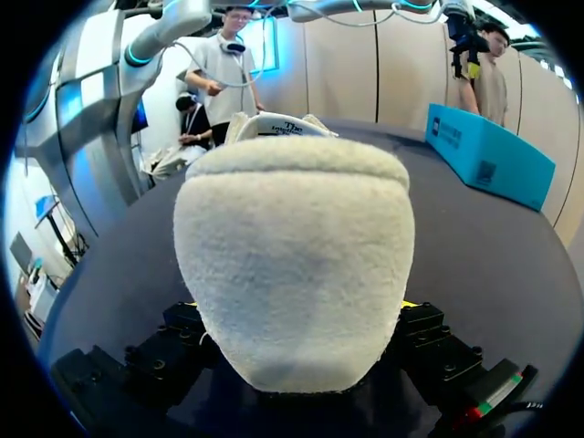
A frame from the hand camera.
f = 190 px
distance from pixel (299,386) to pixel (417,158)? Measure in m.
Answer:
0.463 m
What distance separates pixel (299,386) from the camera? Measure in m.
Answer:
0.053 m
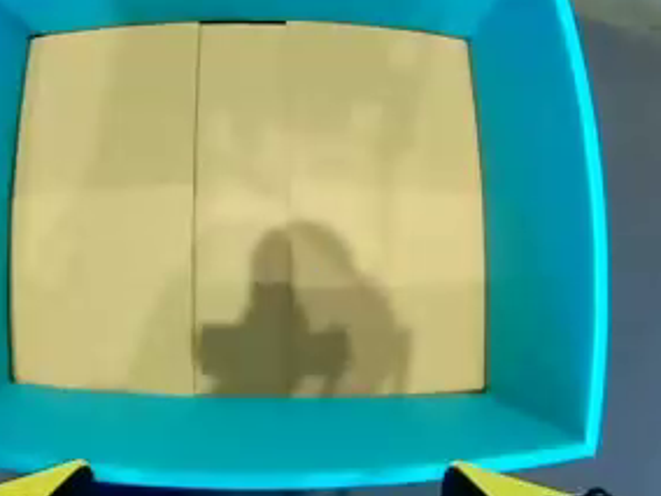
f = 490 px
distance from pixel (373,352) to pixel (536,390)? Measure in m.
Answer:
0.118 m
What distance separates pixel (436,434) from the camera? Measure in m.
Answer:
0.250 m
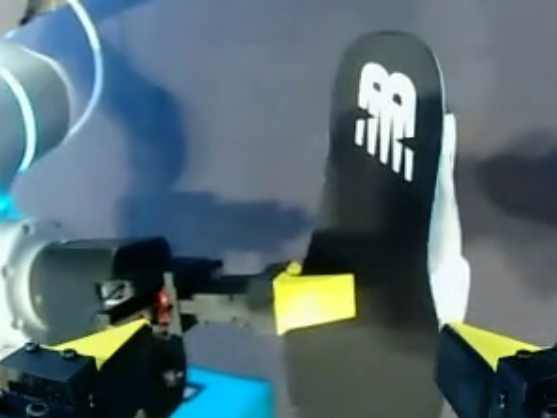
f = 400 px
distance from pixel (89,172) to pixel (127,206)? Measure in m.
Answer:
0.106 m
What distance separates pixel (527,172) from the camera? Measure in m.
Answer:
0.377 m
